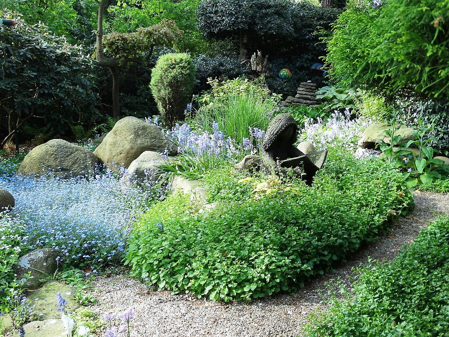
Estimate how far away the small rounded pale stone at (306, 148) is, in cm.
697.7
